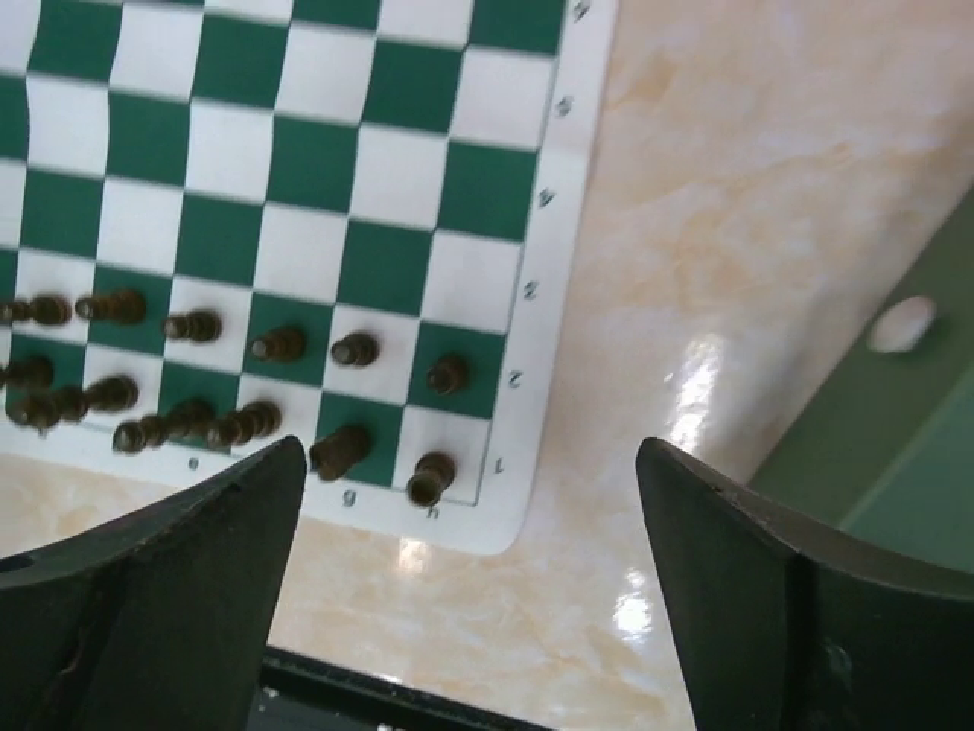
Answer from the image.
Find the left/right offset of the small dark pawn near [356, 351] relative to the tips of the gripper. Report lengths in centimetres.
4.6 left

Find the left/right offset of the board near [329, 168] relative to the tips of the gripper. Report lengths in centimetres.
6.1 left

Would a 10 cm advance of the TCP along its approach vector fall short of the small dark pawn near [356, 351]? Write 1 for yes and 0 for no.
0

